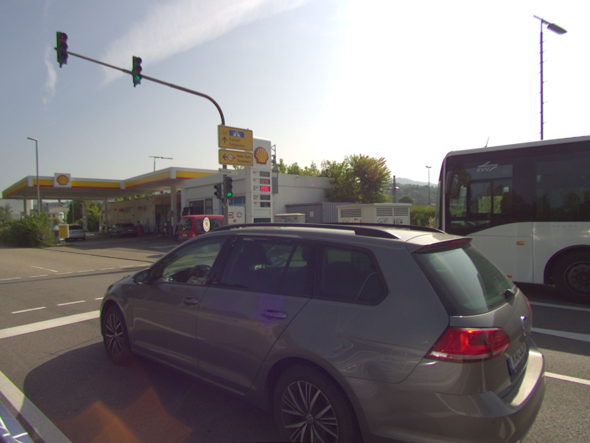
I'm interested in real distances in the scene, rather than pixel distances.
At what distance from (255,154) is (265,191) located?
1.84m

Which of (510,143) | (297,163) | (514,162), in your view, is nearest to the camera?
(514,162)

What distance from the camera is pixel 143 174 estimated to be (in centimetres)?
3055

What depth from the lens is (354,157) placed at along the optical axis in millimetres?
24746

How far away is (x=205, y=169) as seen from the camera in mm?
28748

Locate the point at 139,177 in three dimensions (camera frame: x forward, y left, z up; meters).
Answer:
(31.29, 13.47, 3.69)

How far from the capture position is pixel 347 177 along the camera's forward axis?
2513cm

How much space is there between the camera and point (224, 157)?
14908mm

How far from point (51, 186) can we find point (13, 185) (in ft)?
18.0

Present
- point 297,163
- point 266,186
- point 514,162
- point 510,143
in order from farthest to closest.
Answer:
1. point 297,163
2. point 266,186
3. point 510,143
4. point 514,162

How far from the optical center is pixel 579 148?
266 inches

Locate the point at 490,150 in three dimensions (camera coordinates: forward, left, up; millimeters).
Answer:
(7595, -3954, 1389)

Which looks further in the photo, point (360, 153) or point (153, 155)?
point (153, 155)

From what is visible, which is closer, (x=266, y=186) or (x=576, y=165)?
(x=576, y=165)

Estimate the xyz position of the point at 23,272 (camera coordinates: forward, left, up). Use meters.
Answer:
(11.16, 8.46, -1.55)

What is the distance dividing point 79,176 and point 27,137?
4.75 metres

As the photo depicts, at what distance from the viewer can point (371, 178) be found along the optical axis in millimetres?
24671

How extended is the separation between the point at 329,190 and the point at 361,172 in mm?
2383

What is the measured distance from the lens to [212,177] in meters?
24.5

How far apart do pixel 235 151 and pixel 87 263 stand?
714 cm

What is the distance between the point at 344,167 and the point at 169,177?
13.0 meters

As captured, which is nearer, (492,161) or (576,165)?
(492,161)

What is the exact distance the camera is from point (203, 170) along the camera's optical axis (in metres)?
28.6
